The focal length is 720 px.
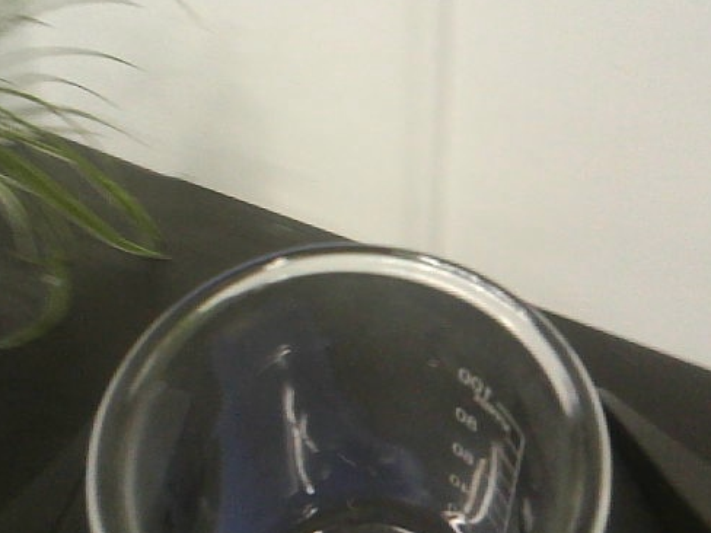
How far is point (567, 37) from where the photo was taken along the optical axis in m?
0.63

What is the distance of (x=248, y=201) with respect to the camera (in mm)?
946

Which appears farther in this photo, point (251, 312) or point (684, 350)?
point (684, 350)

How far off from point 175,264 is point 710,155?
550 millimetres

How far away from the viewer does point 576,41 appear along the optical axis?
62.7cm

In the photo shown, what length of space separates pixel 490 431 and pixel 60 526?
63 millimetres

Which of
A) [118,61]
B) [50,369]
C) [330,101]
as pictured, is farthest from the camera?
[118,61]

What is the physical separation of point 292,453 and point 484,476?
0.104ft

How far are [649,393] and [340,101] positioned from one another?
1.434 ft

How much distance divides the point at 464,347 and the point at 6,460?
20.42 inches

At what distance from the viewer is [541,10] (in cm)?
63.6

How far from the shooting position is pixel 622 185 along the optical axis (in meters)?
0.64

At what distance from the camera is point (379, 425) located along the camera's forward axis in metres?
0.12

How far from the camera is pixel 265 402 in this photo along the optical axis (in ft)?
0.39

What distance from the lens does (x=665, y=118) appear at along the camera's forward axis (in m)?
0.60

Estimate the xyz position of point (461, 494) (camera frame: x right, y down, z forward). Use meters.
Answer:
(0.017, 0.037, 0.119)

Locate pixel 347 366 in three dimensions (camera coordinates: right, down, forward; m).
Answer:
(-0.001, 0.017, 0.120)

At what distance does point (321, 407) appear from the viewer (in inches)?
4.83

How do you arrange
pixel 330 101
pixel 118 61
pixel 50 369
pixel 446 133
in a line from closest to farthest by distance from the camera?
pixel 50 369 < pixel 446 133 < pixel 330 101 < pixel 118 61

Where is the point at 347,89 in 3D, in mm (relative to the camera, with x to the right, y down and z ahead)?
(-9, -196, 792)

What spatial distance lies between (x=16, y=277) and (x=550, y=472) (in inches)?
30.33

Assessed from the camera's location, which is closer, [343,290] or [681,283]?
[343,290]

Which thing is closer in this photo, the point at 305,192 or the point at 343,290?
the point at 343,290
